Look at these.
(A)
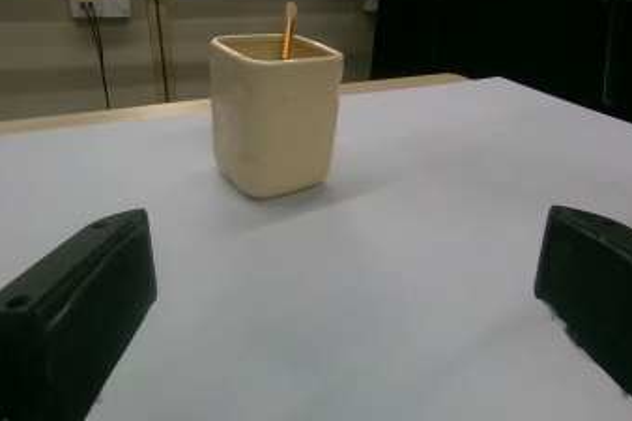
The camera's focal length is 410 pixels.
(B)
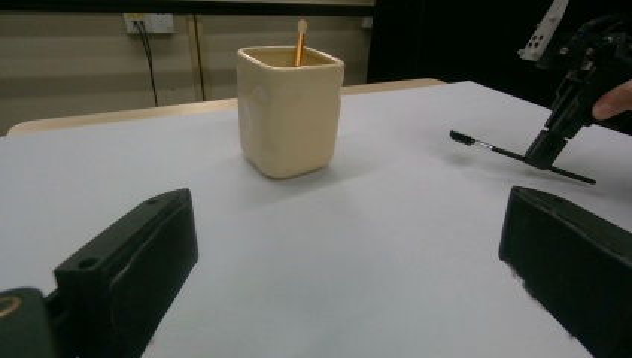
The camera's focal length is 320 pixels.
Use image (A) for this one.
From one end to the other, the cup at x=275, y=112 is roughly 0.136 metres.
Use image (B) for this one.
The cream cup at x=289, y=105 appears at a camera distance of 0.275 metres.
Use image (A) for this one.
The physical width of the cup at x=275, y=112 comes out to 0.095 metres.
